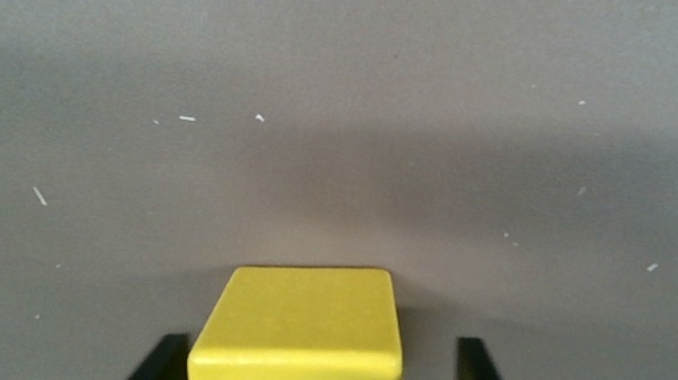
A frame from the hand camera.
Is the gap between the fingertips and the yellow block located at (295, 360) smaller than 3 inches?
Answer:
Yes
